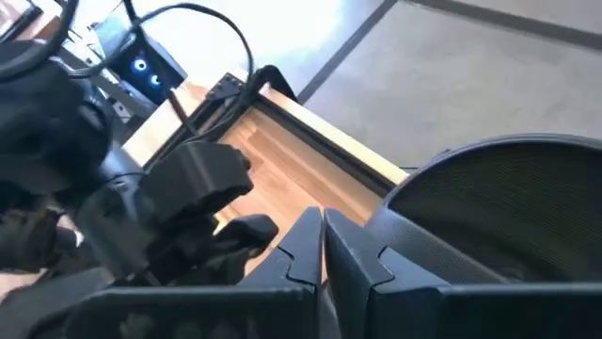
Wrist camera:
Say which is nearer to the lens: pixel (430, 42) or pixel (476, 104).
pixel (476, 104)
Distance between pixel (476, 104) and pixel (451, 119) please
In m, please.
0.11
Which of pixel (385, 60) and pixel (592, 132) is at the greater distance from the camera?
pixel (385, 60)
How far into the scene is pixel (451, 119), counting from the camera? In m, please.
1.27
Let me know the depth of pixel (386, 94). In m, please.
1.45
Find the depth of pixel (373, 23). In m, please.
1.68
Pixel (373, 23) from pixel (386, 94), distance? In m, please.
0.51
